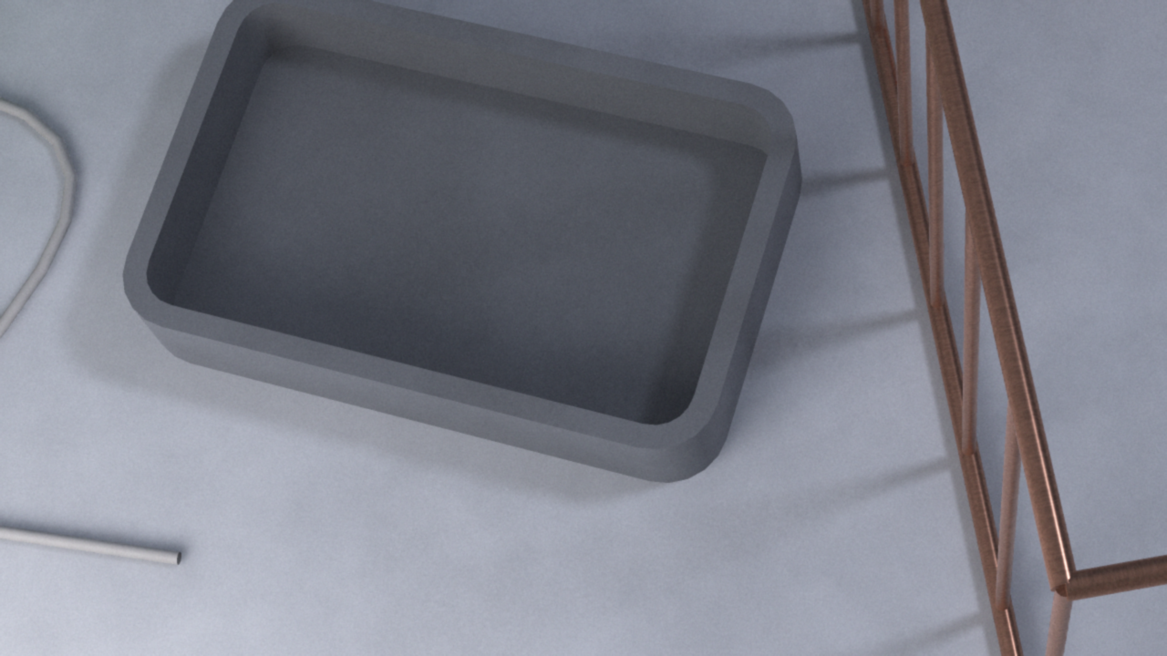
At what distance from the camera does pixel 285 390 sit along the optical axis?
0.768 metres

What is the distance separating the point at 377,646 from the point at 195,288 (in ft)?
0.415

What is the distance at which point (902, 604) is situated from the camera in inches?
28.34

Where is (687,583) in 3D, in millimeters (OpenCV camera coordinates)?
(30, 72, 730)

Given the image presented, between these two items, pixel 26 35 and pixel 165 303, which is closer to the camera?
pixel 165 303

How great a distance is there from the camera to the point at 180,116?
770 mm

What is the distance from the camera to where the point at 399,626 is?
0.737 metres

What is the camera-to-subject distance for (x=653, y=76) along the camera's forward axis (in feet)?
2.474

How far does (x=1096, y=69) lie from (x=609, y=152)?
0.147m

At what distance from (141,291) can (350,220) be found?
69 mm

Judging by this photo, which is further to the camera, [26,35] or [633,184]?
[26,35]

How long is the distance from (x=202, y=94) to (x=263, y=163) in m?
0.032

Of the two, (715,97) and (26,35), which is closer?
(715,97)

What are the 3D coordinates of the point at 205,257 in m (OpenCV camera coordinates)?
(-0.115, -0.021, 0.783)

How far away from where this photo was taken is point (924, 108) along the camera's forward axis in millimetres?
773

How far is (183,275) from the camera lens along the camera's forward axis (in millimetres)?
782

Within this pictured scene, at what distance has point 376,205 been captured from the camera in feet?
2.566

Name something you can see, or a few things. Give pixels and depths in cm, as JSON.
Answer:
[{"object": "tray", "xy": [470, 230], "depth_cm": 77.5}]
